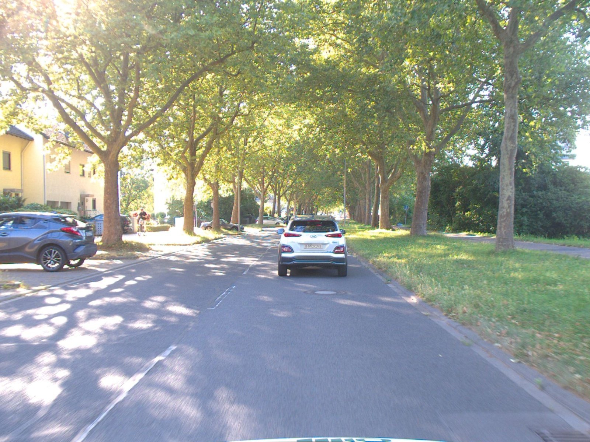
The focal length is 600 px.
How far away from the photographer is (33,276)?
602 inches

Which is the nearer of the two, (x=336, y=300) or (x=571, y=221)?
(x=336, y=300)

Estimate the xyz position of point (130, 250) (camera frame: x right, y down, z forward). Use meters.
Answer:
(-6.83, 1.16, 24.93)

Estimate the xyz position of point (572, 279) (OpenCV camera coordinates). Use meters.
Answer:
(5.23, 1.04, 11.08)

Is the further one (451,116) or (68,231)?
(451,116)

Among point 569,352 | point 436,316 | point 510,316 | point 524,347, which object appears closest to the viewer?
point 569,352

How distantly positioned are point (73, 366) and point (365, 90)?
25.4 m

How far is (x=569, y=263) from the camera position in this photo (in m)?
13.7

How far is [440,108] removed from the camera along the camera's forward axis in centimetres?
3572

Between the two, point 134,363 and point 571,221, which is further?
point 571,221

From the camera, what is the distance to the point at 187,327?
837cm

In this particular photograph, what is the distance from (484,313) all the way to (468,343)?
1514 mm

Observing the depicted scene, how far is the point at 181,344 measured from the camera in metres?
7.20

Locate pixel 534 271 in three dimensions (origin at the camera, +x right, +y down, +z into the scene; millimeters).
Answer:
(5020, 1012, 12333)

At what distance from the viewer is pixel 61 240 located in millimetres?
16073

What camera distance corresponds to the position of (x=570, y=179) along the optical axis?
4270 cm

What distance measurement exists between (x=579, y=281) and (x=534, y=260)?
4.23 m

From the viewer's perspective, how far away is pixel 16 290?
12427 millimetres

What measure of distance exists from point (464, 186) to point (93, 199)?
32.4m

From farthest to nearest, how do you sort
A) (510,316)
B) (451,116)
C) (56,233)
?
1. (451,116)
2. (56,233)
3. (510,316)

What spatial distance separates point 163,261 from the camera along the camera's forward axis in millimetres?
20263

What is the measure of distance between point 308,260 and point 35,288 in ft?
19.8

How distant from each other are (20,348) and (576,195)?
38492 mm
